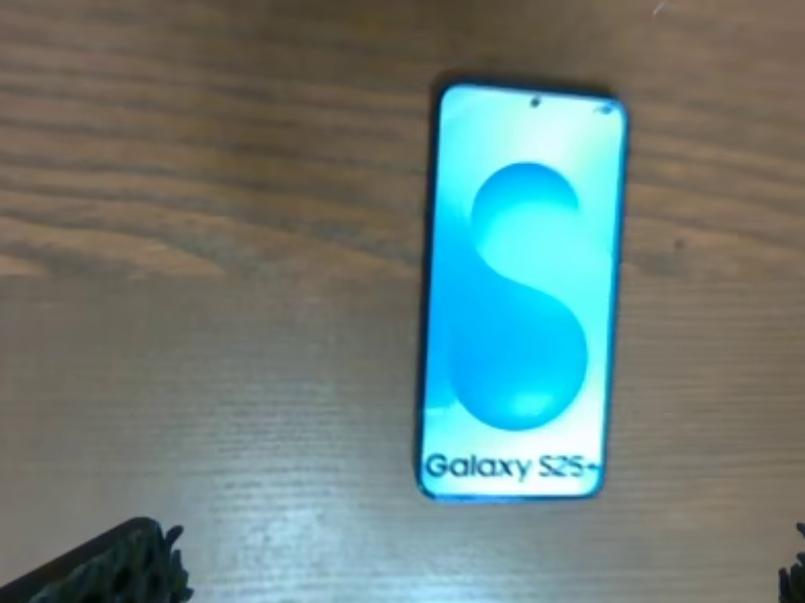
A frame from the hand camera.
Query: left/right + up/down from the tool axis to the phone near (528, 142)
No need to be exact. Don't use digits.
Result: one inch to the right; one inch up
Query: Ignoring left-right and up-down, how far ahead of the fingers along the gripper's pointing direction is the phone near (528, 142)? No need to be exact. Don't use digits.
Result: seven inches
